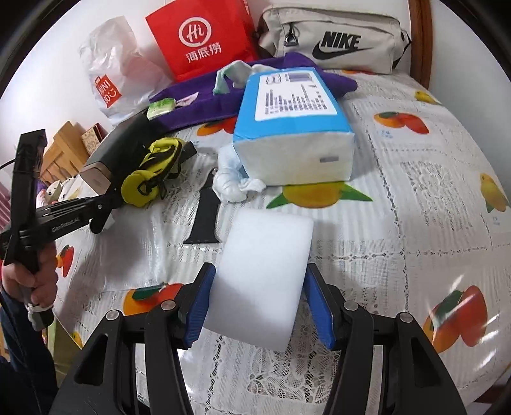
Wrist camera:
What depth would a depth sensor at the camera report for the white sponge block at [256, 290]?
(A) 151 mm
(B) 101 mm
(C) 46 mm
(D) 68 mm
B
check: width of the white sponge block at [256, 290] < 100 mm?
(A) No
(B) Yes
B
